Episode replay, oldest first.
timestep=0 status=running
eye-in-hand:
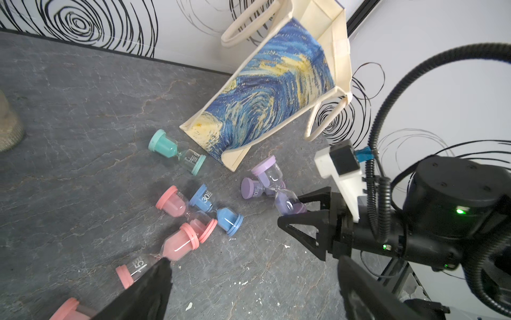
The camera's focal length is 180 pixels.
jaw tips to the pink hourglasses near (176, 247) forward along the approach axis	12.8 centimetres
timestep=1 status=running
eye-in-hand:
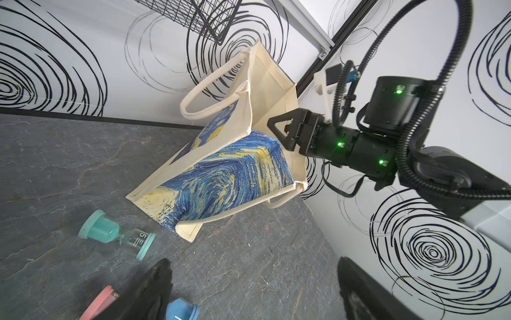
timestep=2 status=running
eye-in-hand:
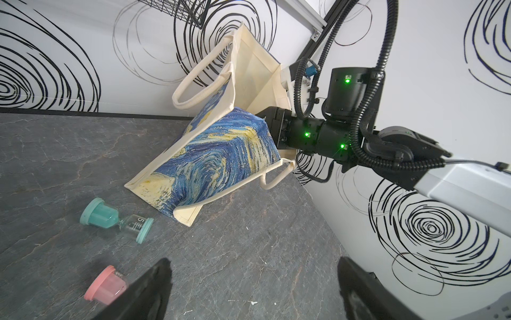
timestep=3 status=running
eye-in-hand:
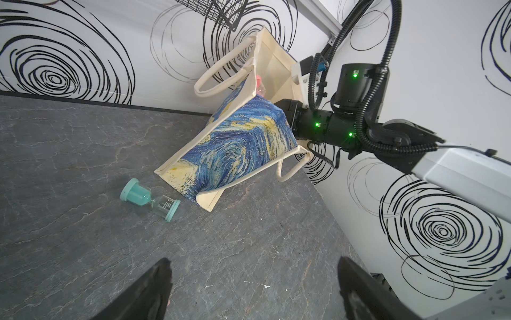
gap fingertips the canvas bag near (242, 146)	26.9 centimetres
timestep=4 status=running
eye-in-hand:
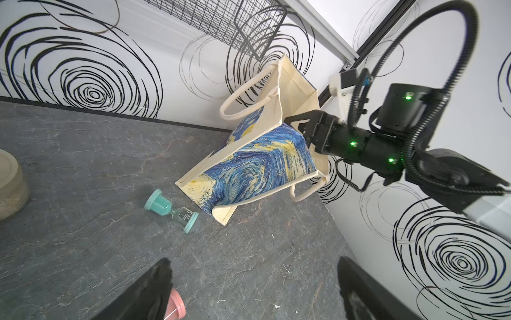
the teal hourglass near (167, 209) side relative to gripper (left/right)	Left
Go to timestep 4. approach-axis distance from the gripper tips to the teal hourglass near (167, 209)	22.8 centimetres
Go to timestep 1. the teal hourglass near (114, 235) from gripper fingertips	31.5 centimetres
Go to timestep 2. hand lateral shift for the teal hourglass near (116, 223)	24.8 centimetres to the left
